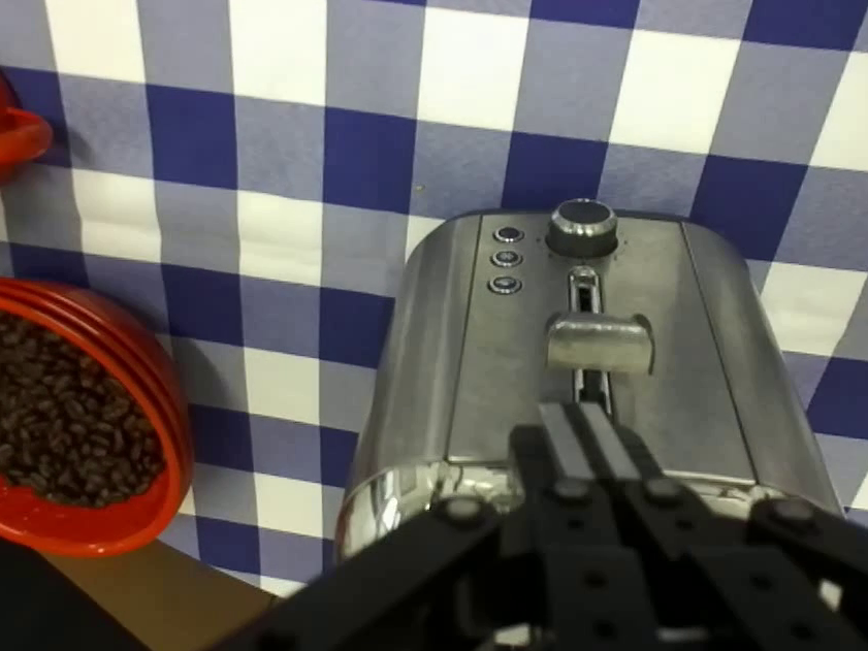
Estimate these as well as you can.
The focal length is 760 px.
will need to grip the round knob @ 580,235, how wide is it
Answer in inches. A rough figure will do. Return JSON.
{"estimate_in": 1}

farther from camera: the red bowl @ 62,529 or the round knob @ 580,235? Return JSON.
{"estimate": "red bowl"}

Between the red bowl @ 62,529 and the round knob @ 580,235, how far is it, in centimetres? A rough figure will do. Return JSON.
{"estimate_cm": 32}

